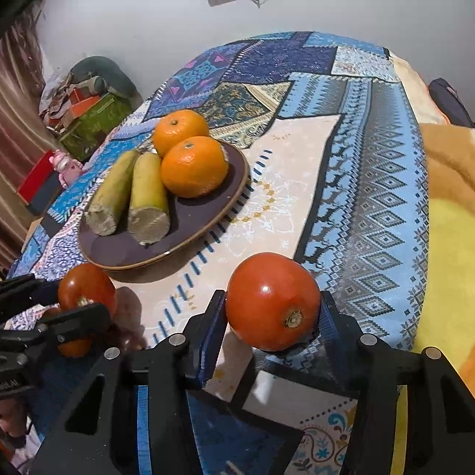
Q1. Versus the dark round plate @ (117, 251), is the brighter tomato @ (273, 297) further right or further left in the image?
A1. Right

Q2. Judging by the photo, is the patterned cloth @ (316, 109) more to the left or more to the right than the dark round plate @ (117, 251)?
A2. Right

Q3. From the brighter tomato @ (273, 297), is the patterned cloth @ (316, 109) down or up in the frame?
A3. Up

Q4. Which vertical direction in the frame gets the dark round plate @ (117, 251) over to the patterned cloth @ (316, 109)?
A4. Up

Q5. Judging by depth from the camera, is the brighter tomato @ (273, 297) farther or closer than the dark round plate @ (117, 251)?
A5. Closer

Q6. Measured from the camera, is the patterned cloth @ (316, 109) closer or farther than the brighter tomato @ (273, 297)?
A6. Farther

